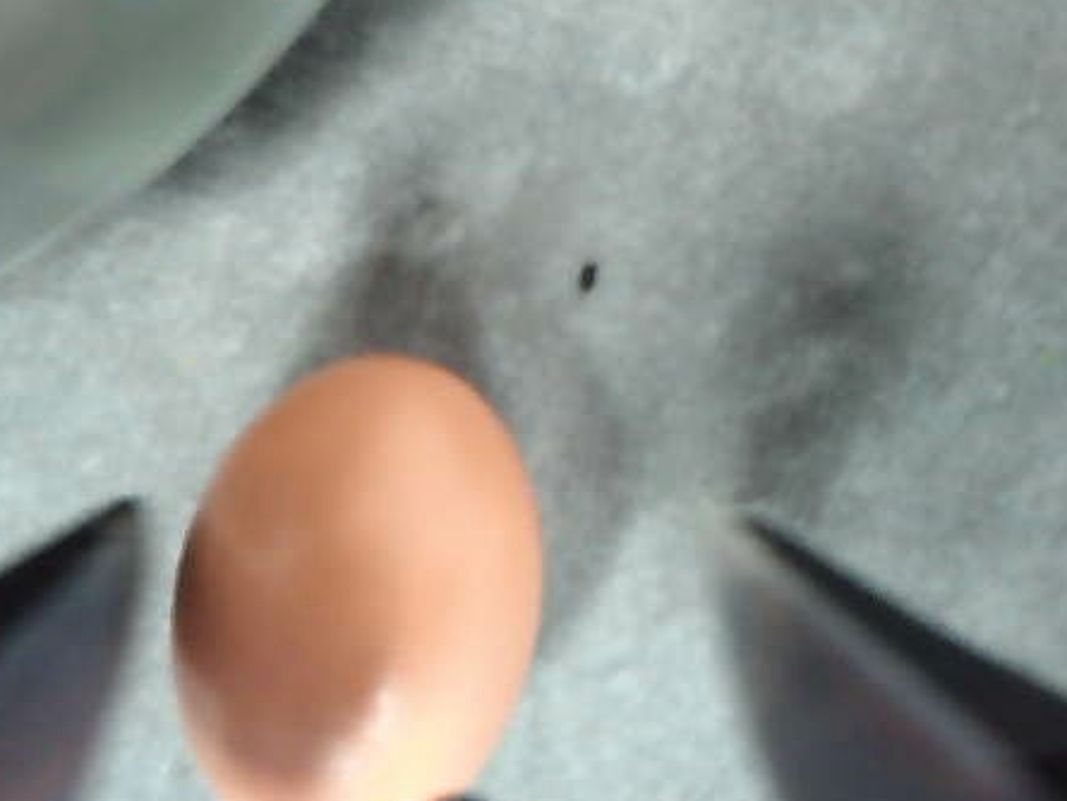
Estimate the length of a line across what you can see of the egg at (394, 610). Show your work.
Actual size ≈ 4.1 cm
Edge pixels: (175, 591), (538, 624)
Size in the image = √((538 - 175)² + (624 - 591)²) = 364 px
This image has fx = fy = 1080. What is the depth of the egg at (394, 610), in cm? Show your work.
Depth = focal length × actual size / size in the image = 1080 × 4.1 / 364 = 12.2 cm
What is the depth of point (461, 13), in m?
0.14
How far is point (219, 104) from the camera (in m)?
0.12
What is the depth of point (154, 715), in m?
0.16
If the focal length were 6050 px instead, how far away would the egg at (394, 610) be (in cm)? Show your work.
Depth = focal length × actual size / size in the image = 6050 × 4.1 / 364 = 68.1 cm
